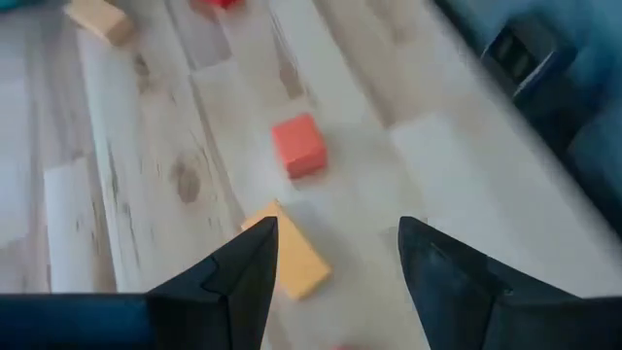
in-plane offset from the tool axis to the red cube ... left 20 mm, up 4 mm
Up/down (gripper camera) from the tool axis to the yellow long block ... down
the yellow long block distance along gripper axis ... 72 mm
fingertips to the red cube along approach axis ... 107 mm
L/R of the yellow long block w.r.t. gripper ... left
